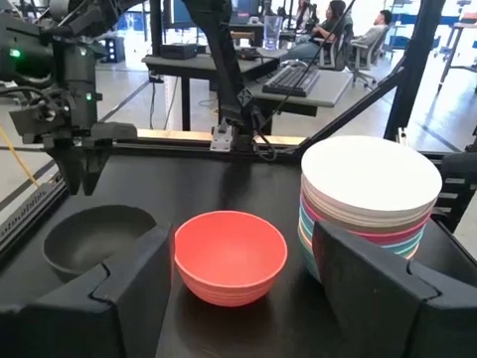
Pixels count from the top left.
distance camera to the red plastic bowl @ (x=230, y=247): 19 in
